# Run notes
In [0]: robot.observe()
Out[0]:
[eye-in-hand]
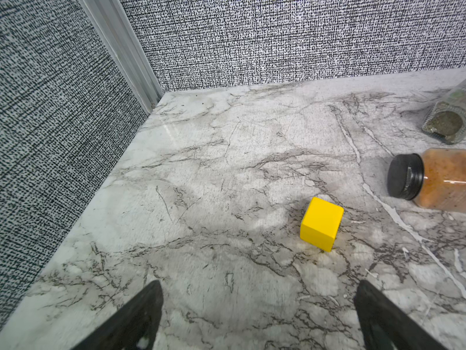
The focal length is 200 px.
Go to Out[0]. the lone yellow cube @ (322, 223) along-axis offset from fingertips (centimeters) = 7.0
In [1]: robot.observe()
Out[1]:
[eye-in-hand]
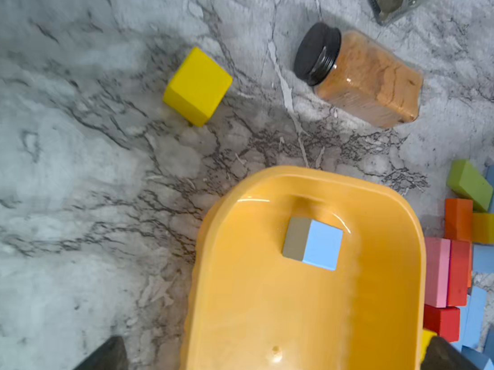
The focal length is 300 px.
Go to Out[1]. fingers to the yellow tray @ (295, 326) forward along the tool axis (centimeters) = 9.8
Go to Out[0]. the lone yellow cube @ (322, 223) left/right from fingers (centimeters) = right by 5.8
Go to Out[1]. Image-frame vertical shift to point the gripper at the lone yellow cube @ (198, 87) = up
